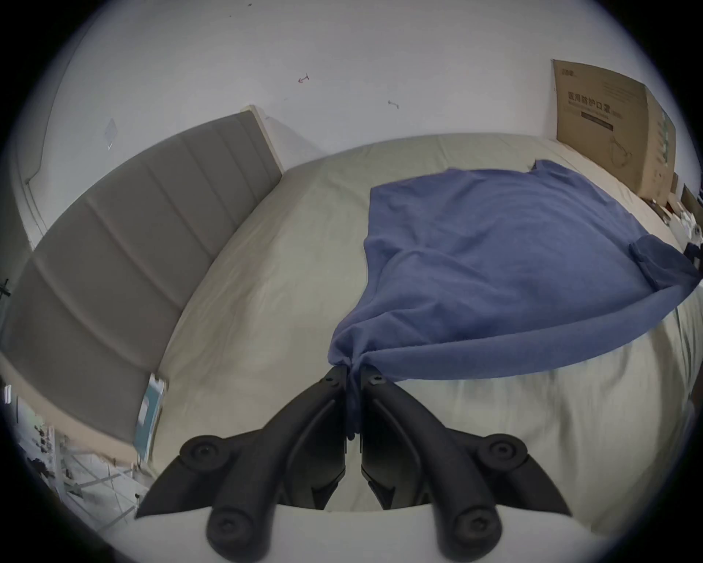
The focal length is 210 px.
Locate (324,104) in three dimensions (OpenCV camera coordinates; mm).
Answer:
(-116, -758, 672)

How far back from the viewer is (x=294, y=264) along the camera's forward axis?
332 millimetres

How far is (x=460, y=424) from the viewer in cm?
13.1

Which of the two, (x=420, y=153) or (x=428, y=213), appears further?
(x=420, y=153)

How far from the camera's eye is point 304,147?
2.717 feet

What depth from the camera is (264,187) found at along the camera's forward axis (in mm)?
704

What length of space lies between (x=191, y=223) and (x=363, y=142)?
771 mm

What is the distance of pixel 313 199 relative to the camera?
49.6cm

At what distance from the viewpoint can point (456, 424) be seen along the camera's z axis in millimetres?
132

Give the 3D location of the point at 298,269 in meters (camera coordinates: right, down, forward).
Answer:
(-0.083, -0.020, 0.318)

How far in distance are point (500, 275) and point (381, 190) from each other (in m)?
0.31

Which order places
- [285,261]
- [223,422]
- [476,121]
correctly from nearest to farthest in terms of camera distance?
[223,422]
[285,261]
[476,121]

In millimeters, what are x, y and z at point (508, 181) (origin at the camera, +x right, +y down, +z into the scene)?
(315, -203, 307)

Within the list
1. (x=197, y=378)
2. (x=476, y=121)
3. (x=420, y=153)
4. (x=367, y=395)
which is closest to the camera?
(x=367, y=395)

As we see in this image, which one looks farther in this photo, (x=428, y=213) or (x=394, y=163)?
(x=394, y=163)

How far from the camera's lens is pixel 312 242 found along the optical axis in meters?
0.36

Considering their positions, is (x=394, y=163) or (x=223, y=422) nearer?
(x=223, y=422)

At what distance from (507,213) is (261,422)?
42.0cm

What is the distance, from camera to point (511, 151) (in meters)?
0.46

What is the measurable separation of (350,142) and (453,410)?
1.00 meters

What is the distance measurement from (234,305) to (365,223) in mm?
263

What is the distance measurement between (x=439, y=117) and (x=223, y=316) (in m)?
1.04

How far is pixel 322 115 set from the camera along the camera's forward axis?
71.0cm
